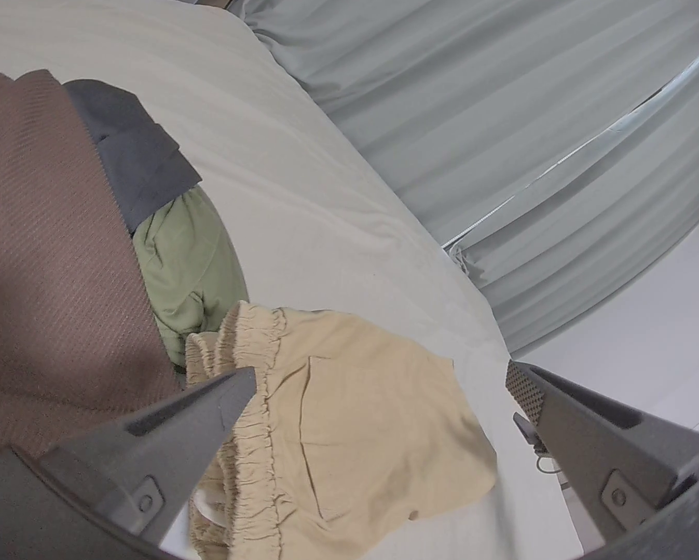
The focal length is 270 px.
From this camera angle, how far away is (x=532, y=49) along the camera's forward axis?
2.151ft

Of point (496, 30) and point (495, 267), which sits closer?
point (496, 30)

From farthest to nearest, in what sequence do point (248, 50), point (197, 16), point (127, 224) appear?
point (248, 50) > point (197, 16) > point (127, 224)

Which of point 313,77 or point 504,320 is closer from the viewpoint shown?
point 313,77

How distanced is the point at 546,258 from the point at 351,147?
131.3 centimetres

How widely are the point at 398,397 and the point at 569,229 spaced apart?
4.935 feet

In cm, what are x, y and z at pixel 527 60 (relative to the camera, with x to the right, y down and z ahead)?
(69.2, -84.1, 69.0)

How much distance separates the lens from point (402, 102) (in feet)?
2.91

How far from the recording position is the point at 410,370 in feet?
1.20

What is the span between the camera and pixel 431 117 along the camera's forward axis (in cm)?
91.4

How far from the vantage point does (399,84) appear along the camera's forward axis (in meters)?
0.84

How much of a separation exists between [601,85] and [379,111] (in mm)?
1060

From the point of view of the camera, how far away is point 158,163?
0.17 metres

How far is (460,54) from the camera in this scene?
73.1 centimetres

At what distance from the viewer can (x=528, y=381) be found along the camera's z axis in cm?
8.0

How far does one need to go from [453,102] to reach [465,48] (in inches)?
8.62

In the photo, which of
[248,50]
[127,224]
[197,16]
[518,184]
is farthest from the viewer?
[518,184]

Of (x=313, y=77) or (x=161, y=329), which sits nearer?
(x=161, y=329)

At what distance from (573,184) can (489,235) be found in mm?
529

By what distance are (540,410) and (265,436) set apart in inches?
5.40

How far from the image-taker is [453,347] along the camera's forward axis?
0.63 meters

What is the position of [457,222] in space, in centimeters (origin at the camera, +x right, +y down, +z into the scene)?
(53.4, -27.6, 124.3)

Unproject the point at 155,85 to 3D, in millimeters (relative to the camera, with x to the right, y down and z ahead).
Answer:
(-254, -230, 244)
